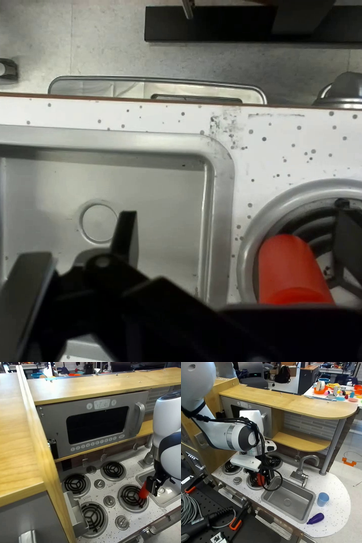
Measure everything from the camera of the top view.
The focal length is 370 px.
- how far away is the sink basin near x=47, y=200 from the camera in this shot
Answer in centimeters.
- about 36.8 cm
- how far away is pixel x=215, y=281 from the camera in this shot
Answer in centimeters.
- about 27.3 cm
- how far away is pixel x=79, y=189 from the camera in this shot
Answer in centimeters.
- about 35.8 cm
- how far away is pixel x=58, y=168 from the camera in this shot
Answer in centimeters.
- about 35.8 cm
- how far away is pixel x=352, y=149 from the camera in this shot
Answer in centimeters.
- about 24.8 cm
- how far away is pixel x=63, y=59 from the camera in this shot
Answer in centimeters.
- about 85.6 cm
